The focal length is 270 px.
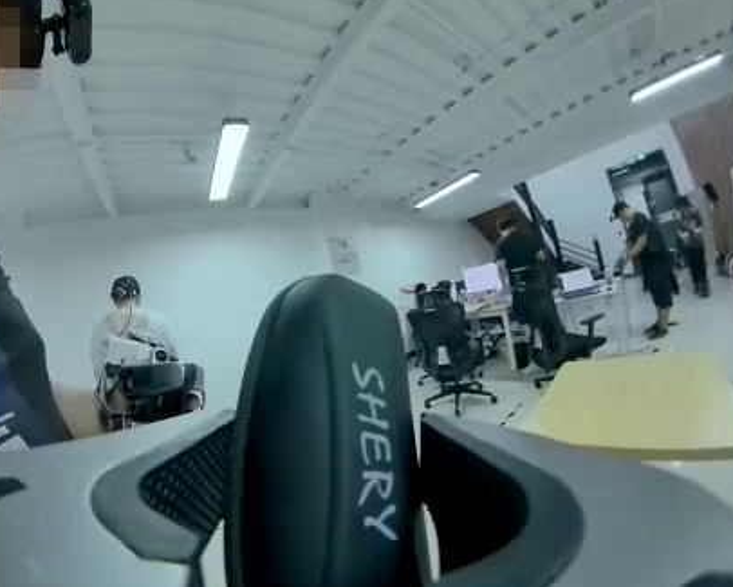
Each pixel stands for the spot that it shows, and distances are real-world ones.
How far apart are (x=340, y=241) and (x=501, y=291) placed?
7.670ft

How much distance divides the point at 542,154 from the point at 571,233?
4.174 m

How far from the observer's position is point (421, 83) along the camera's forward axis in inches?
81.03

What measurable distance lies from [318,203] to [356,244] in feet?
2.728

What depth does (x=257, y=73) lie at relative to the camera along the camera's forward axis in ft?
4.958

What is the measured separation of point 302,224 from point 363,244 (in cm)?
99.0

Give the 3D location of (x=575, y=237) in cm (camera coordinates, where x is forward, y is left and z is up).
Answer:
(649.4, -562.0, 144.8)

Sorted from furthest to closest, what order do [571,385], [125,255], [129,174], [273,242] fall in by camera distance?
[273,242]
[125,255]
[129,174]
[571,385]

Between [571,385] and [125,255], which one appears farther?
[125,255]

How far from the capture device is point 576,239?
6.476 meters

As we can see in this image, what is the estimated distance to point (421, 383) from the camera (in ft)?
10.715

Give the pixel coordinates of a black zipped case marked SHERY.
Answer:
(324, 499)

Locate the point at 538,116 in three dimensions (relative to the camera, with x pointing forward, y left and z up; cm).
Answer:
(285.7, -223.9, 218.3)

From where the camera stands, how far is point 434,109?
248.0 cm

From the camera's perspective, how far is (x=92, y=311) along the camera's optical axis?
2016 mm

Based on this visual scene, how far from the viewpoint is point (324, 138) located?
8.392 ft

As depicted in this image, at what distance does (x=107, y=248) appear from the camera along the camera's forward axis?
7.145 ft

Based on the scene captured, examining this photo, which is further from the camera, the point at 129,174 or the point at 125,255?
the point at 125,255
